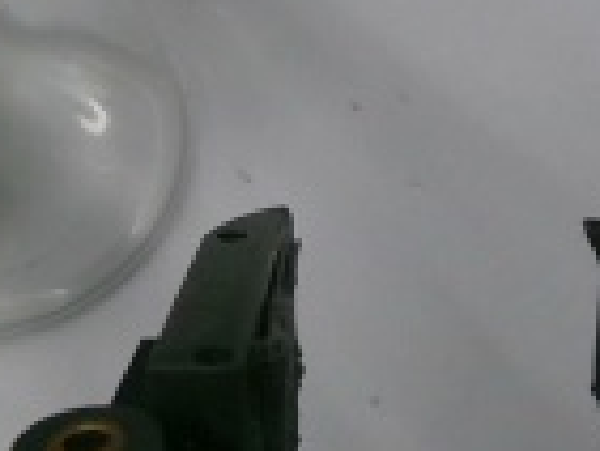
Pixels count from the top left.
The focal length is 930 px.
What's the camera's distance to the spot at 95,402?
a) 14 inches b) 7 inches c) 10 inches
b)
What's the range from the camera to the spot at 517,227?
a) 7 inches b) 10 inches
a)
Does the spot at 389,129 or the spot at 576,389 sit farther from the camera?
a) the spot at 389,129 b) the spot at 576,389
a)
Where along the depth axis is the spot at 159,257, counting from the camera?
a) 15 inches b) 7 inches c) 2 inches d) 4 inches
b)
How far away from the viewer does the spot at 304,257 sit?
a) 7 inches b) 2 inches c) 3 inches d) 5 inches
a)
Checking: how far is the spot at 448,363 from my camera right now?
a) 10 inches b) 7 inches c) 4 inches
b)
